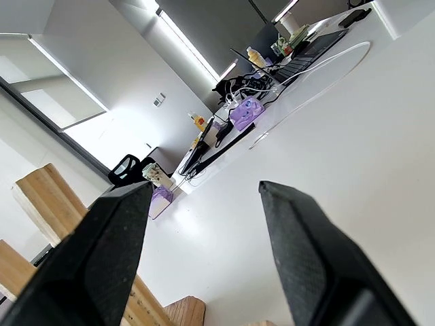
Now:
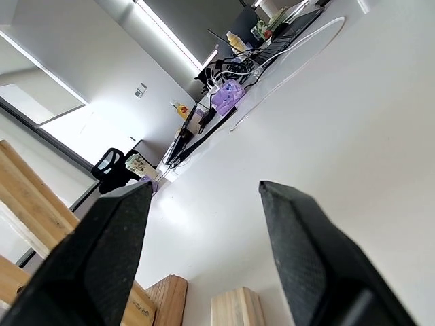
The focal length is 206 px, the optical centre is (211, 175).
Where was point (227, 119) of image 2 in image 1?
[245, 135]
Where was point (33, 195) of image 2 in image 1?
[71, 215]
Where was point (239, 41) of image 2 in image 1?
[259, 57]
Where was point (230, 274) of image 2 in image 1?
[251, 303]
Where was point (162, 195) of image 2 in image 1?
[177, 206]
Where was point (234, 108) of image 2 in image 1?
[252, 124]
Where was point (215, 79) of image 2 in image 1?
[234, 94]
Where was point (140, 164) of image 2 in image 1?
[156, 173]
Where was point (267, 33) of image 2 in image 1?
[287, 49]
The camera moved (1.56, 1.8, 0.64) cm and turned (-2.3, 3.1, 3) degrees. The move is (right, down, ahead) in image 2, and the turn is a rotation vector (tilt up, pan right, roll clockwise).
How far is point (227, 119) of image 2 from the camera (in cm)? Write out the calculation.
Same point in image 1: (245, 135)
Lens distortion: small
Corrected for the turn = (245, 135) rotated by (2.3, -3.1, -3) degrees = (232, 125)
Shift in y = 125 - 119 = 6 px, too small to triangulate
Depth by eye ≈ 67.1 cm
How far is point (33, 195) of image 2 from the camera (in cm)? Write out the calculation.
Same point in image 1: (71, 215)
Lens distortion: small
Corrected for the turn = (71, 215) rotated by (2.3, -3.1, -3) degrees = (57, 216)
Shift in x = 57 - 33 = 24 px
Pixels from centre = 57 - 211 = -154 px
Depth = (focal length · move right - pixels from centre · move ahead) / shift = (206 · 1.56 - (-154) · 0.64) / 24 = (321.36 - (-98.56)) / 24 = 419.92 / 24 = 17.5 cm
